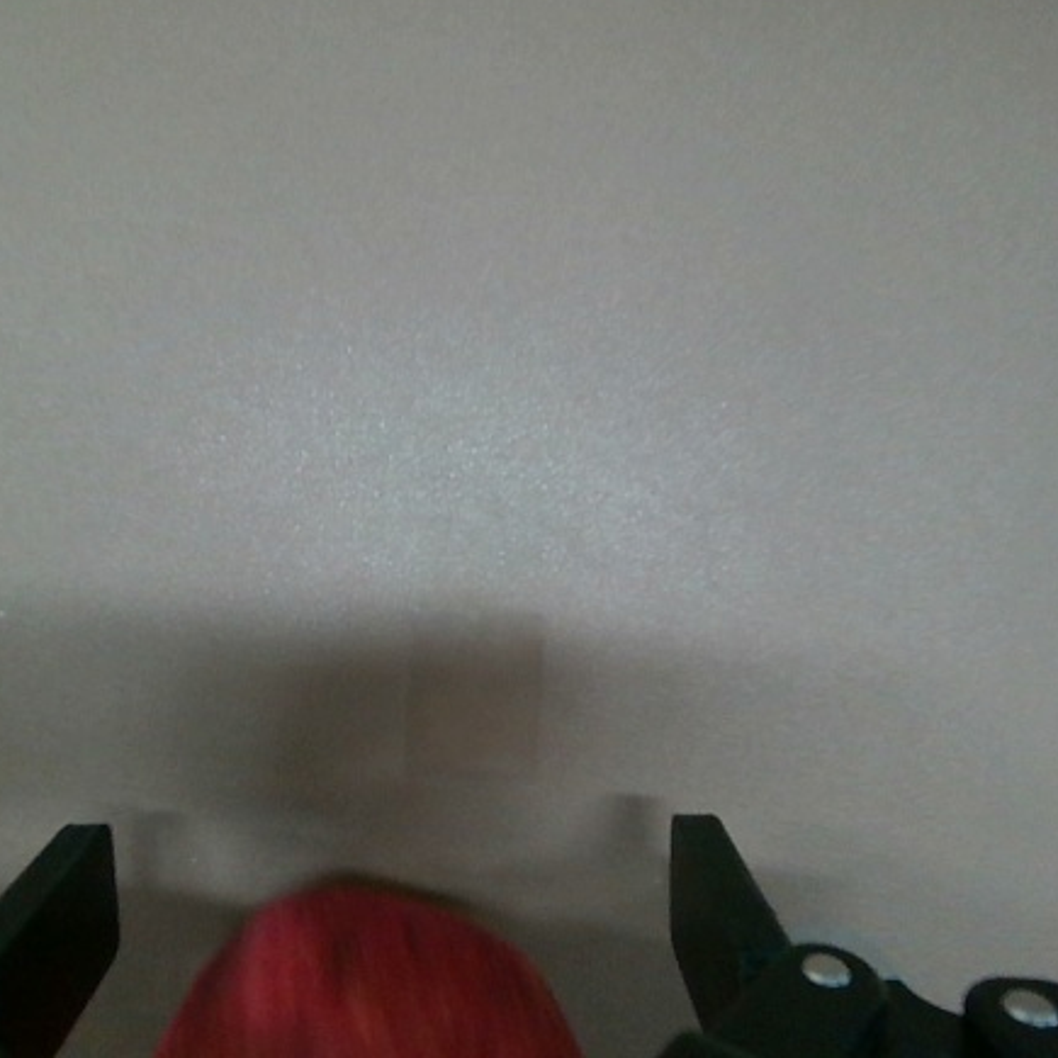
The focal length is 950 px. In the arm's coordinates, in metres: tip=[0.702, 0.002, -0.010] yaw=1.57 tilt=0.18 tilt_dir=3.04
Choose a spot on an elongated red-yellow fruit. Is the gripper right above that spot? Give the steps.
Elongated red-yellow fruit: at (344, 971)
Where the gripper would land: (398, 840)
Error right in the image ≈ -0.006 m
Error up in the image ≈ -0.009 m
Image right, in the arm's axes = (cos(yaw), sin(yaw)) = (cos(1.57), sin(1.57)) = (0.001, 1.000)
Image up, in the arm's axes = (-sin(yaw), cos(yaw)) = (-1.000, 0.001)
Move = error right × image right + error up × image up = -0.006 × (0.001, 1.000) + (-0.009) × (-1.000, 0.001) = (0.009, -0.006) m
Target = tip + move = (0.702, 0.002) + (0.009, -0.006) = (0.711, -0.004) m
Length of the move = √(0.009² + (-0.006)²) = 0.011 m
Lined up (within 0.02 m)? 0.011 < 0.02, so yes
